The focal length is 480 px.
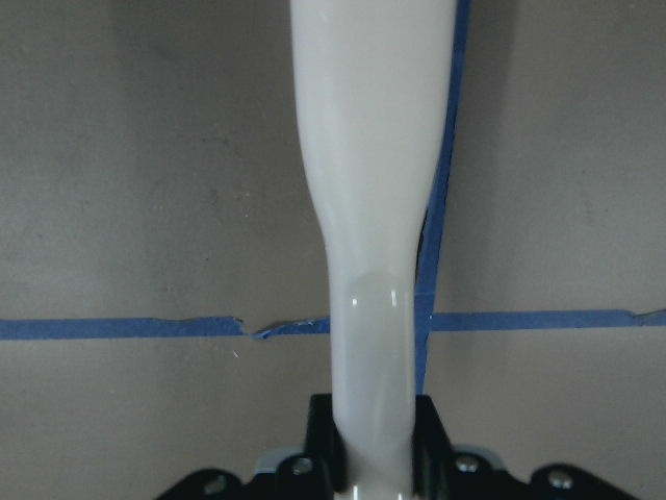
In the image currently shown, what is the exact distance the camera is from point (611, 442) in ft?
0.89

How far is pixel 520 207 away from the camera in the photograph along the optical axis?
0.692 ft

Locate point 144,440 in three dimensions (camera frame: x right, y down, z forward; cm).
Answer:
(-9.7, 9.6, 23.8)

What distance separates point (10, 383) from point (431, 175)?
8.43 inches

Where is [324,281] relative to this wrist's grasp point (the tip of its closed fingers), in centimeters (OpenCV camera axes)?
(-1.7, -4.4, 5.6)

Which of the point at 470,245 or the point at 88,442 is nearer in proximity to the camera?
the point at 470,245

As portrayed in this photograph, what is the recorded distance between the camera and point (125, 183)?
191 mm

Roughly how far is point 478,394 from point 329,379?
78 mm

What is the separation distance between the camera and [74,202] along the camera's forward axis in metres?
0.19

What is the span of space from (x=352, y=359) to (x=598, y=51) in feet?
0.52

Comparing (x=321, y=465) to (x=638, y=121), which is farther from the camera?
(x=638, y=121)

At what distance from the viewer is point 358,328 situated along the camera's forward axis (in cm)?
12.2

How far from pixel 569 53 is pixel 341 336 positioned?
14.8cm

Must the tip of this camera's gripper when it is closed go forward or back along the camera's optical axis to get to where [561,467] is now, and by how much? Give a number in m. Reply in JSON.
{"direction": "back", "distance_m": 0.052}

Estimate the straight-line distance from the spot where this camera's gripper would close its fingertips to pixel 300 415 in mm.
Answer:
91

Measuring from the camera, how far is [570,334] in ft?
0.79

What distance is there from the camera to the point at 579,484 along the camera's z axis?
0.334 ft

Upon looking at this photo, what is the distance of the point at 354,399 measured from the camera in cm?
12.4

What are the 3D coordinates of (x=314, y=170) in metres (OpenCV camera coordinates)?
(-0.006, -0.019, 0.121)

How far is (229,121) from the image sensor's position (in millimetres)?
186

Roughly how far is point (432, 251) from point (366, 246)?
102 millimetres

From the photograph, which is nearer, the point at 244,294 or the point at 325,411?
the point at 325,411

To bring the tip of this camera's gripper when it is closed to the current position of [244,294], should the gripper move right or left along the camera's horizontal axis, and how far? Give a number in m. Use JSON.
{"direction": "left", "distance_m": 0.053}

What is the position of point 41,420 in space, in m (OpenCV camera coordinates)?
(-0.142, 0.083, 0.228)

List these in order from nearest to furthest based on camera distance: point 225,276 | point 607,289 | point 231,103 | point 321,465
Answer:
1. point 321,465
2. point 231,103
3. point 225,276
4. point 607,289

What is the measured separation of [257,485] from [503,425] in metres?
0.18

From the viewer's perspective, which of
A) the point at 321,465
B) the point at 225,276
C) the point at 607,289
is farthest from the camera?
the point at 607,289
